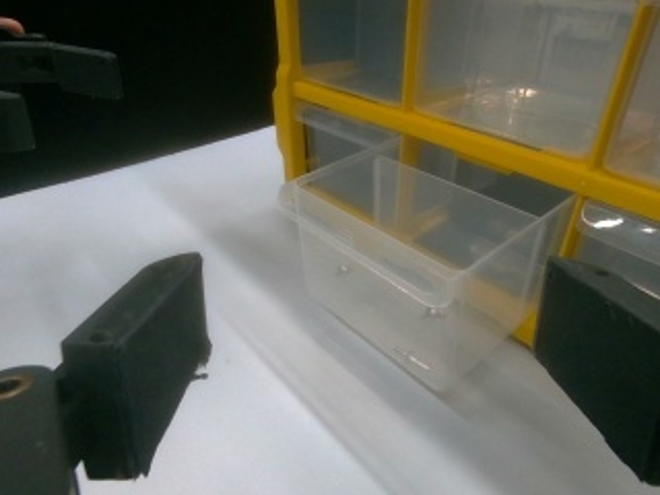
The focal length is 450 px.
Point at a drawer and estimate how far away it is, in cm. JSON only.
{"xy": [419, 256], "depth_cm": 18.9}
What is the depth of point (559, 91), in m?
0.219
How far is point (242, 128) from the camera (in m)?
0.622
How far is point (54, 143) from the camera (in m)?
0.497
